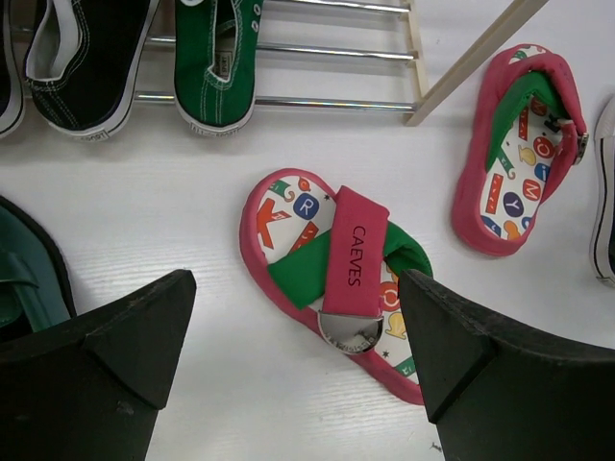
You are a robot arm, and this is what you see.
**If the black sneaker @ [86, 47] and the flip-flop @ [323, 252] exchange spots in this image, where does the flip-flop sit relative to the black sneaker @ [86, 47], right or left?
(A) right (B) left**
B

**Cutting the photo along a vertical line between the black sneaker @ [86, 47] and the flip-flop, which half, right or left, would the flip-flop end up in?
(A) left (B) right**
B

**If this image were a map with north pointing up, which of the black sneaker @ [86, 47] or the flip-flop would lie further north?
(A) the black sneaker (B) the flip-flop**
A

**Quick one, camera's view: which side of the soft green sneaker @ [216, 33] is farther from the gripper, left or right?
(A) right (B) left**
B

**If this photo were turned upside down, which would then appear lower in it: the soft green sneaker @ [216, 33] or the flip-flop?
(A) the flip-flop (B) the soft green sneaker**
B

